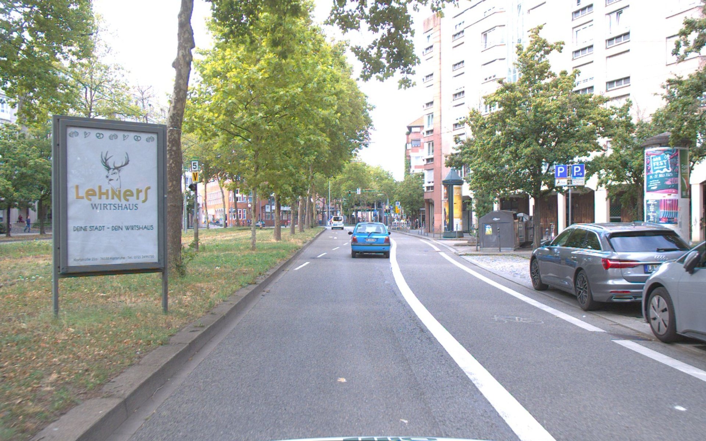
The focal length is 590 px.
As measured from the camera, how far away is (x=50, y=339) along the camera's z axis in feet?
21.3

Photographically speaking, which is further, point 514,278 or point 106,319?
point 514,278

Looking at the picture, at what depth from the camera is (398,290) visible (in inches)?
505

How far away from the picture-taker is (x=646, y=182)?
857 inches

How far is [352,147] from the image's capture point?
6680cm

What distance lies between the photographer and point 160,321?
25.6 feet

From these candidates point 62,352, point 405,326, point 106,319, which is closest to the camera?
point 62,352

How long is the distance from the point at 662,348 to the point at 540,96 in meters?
19.7

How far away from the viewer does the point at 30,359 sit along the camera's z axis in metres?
5.47

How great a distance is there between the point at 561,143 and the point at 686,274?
1862 cm

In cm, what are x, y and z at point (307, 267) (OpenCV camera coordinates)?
(-164, 154, 1899)

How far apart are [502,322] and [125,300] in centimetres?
589

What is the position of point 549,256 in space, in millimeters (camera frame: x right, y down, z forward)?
(4050, 795, 12593)

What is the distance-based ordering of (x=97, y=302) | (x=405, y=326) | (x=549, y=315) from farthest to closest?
(x=549, y=315)
(x=97, y=302)
(x=405, y=326)

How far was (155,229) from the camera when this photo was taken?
27.0ft

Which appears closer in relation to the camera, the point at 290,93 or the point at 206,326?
the point at 206,326

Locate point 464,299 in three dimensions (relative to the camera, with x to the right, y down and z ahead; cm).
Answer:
(205, 153, 1152)

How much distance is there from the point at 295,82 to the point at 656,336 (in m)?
16.7

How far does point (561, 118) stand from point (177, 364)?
918 inches

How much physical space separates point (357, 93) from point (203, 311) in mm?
37758

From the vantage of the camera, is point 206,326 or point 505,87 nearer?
point 206,326

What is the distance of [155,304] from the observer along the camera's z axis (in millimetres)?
8949

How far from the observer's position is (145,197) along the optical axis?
8.14m
